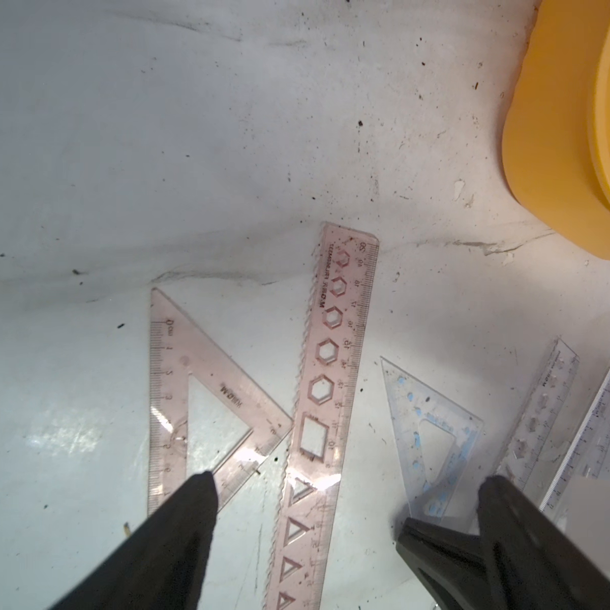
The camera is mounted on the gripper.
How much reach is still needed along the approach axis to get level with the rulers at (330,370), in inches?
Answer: 3
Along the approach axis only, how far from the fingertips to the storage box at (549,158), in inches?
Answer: 5
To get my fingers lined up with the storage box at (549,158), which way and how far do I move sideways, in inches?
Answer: right 4
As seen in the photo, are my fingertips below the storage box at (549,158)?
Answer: yes
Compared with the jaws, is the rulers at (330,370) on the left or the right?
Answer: left
